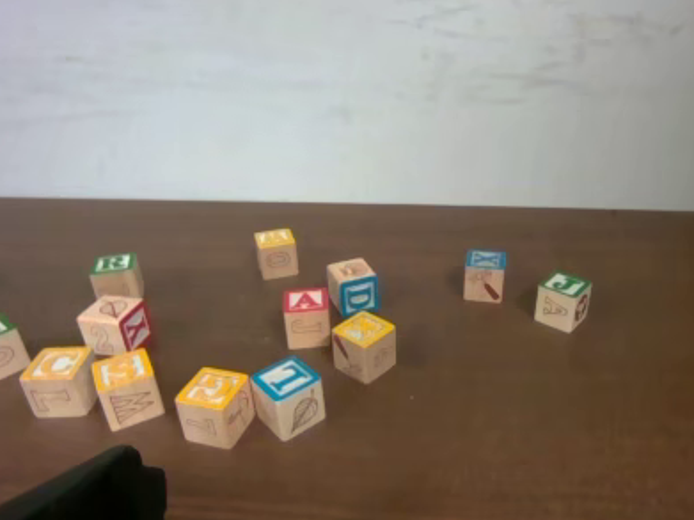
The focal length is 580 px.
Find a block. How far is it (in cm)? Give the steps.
Position in the image: (215, 396)
Endpoints: (175, 401), (254, 414)
Size in pixels = sqrt((254 - 175)**2 + (414 - 401)**2) = 80 px
Physical size ~ 4.4 cm
Depth = focal length * physical size / size in pixels = 580 * 4.4 / 80 = 31.9 cm
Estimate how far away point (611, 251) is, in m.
0.549
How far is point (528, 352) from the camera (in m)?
0.407
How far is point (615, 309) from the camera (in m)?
0.460
